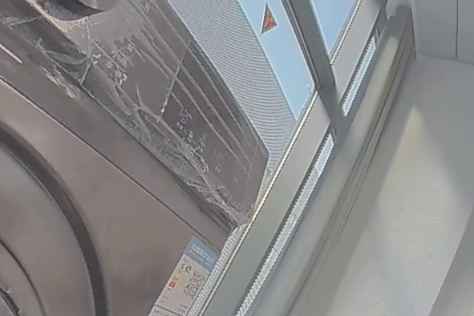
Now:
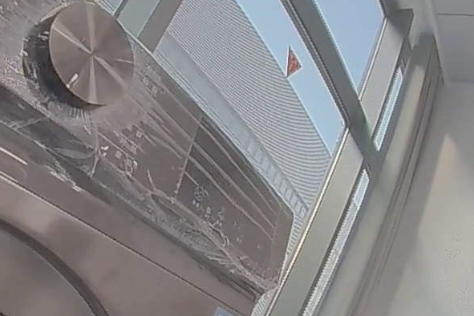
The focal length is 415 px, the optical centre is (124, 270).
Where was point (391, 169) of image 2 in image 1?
[357, 135]
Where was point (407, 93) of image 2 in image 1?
[378, 61]
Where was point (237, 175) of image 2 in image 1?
[219, 104]
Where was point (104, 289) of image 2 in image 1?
[85, 203]
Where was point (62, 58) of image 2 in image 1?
out of view
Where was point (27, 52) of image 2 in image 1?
out of view
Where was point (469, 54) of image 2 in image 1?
[443, 31]
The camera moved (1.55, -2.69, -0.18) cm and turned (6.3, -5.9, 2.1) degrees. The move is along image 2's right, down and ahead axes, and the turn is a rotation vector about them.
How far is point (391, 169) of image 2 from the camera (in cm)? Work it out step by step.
Same point in image 1: (357, 135)
Lens distortion: too large to triangulate
Estimated depth ~ 204.9 cm
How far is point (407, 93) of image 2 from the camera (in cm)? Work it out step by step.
Same point in image 1: (378, 61)
Lens distortion: too large to triangulate
Estimated depth ~ 206.8 cm
